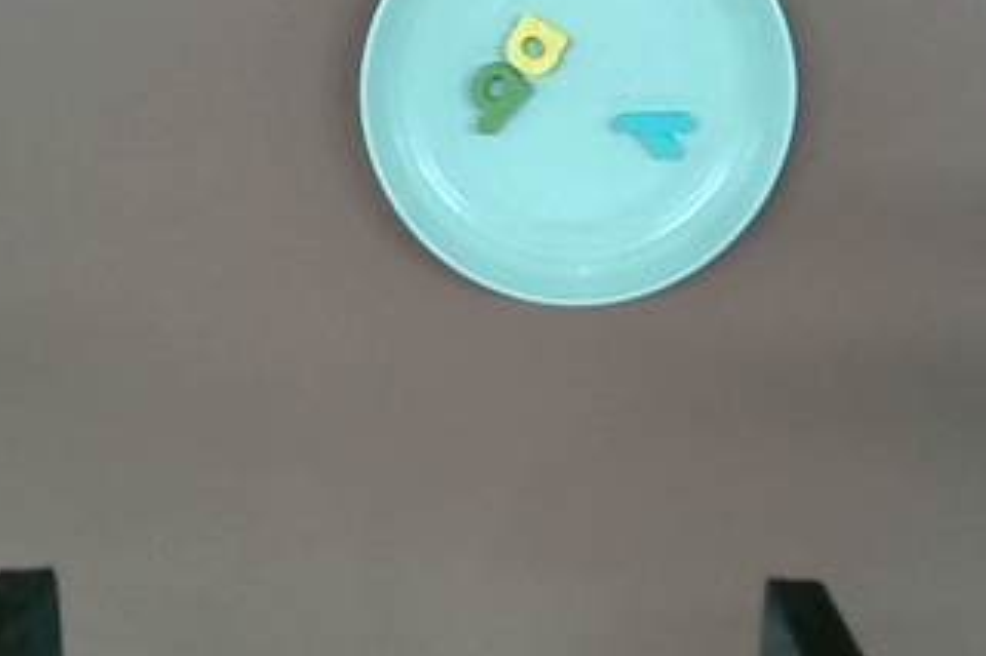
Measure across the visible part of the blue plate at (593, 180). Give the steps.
Actual size ≈ 19.8 cm
Edge pixels: (362, 90), (796, 90)
Apparent size = 796 - 362 = 434 px
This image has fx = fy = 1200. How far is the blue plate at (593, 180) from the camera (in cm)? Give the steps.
Distance from the camera = focal length * actual size / apparent size = 1200 * 19.8 / 434 = 54.7 cm
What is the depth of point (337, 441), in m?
0.616
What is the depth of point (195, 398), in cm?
61.3
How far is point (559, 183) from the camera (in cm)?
57.7
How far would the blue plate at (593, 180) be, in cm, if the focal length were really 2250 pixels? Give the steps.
Distance from the camera = focal length * actual size / apparent size = 2250 * 19.8 / 434 = 102.6 cm
